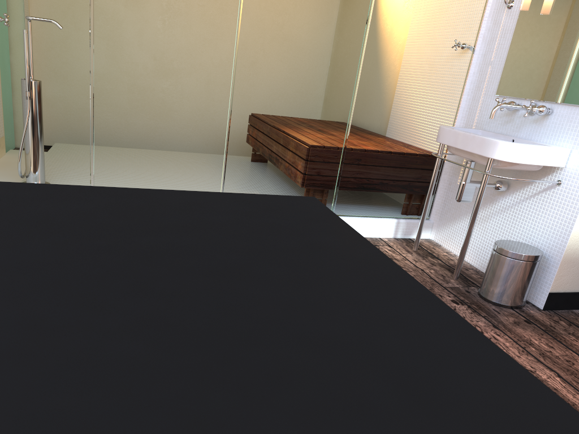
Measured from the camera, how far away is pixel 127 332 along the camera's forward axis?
0.31 metres

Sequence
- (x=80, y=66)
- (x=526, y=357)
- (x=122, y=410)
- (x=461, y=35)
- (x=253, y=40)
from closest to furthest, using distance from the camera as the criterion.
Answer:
(x=122, y=410) < (x=526, y=357) < (x=80, y=66) < (x=253, y=40) < (x=461, y=35)

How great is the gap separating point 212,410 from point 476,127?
298 cm

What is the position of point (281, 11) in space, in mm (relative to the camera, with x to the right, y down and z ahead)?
(-42, -1157, 2563)

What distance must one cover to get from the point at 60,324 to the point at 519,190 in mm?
2629

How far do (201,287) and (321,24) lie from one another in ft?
8.36

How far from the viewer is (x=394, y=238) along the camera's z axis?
3.23 metres

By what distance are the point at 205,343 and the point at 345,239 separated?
10.2 inches

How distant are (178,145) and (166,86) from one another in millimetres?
305

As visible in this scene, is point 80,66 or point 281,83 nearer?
point 80,66

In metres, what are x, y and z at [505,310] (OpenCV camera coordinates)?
(1.01, 0.34, 2.35)

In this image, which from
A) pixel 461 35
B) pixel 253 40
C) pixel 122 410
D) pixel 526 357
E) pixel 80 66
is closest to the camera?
pixel 122 410

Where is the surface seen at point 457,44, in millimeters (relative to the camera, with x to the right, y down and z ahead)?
(963, -1104, 2878)

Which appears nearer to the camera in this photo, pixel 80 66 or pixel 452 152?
pixel 80 66

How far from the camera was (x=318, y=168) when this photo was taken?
292 cm

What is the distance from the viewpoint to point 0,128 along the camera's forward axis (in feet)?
7.86

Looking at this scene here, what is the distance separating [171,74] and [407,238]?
5.75ft

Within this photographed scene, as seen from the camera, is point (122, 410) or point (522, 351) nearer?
point (122, 410)

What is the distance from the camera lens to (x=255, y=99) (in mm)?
2678

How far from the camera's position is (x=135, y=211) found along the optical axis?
539mm

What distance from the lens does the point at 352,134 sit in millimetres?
2900

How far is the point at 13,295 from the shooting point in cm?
33

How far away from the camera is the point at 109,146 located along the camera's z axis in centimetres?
256
